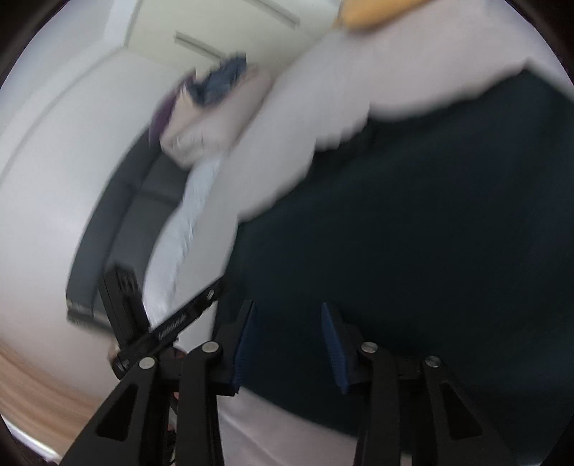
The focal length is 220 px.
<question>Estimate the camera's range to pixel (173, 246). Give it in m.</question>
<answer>0.978</answer>
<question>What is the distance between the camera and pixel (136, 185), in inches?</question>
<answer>48.6</answer>
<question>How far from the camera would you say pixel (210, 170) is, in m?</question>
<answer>1.124</answer>
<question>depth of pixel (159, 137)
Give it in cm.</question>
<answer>111.1</answer>
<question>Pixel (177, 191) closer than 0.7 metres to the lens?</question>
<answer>No.</answer>
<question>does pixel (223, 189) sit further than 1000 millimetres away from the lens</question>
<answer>No.</answer>
